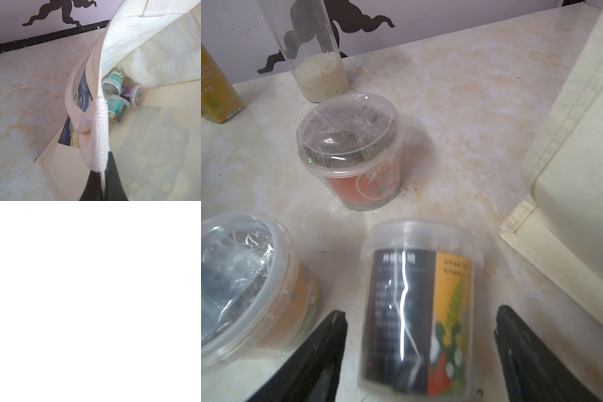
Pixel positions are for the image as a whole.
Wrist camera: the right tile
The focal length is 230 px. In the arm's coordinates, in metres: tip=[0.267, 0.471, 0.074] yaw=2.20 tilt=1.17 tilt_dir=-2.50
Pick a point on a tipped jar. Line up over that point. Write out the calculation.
Tipped jar: at (403, 278)
Spot straight below the gripper: (424, 325)
Offset right in the image ~ -0.009 m
Offset up in the image ~ 0.018 m
Image right, in the arm's axes = (cos(yaw), sin(yaw)) = (cos(2.20), sin(2.20)) = (-0.589, 0.808)
Image up, in the arm's axes = (-sin(yaw), cos(yaw)) = (-0.808, -0.589)
Move = offset right * image right + offset up * image up = -0.009 * (-0.589, 0.808) + 0.018 * (-0.808, -0.589) = (-0.009, -0.018) m
New position = tip + move = (0.267, 0.471) + (-0.009, -0.018) = (0.258, 0.453) m
Length of the move = sqrt((-0.009)**2 + (-0.018)**2) = 0.02012 m
Already lined up (within 0.02 m)? 0.02012 >= 0.02, so no
